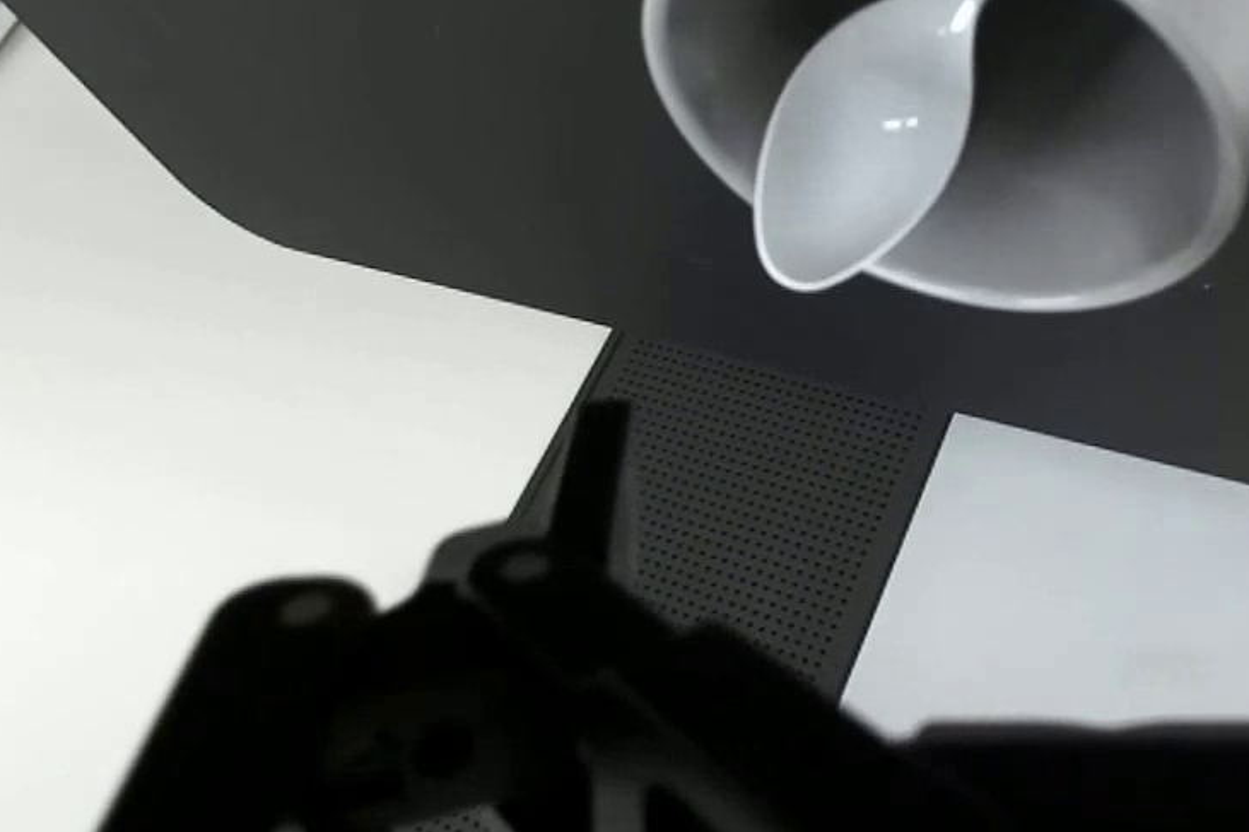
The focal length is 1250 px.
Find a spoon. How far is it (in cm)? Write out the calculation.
Pixel: (867, 130)
Edges: (801, 63), (963, 144)
Apparent size = √((963 − 801)² + (144 − 63)²) = 181 px
Actual size ≈ 3.1 cm
Distance = focal length × actual size / apparent size = 1250 × 3.1 / 181 = 21.4 cm
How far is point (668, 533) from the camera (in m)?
1.01
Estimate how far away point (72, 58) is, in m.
0.62
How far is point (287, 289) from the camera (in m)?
1.32
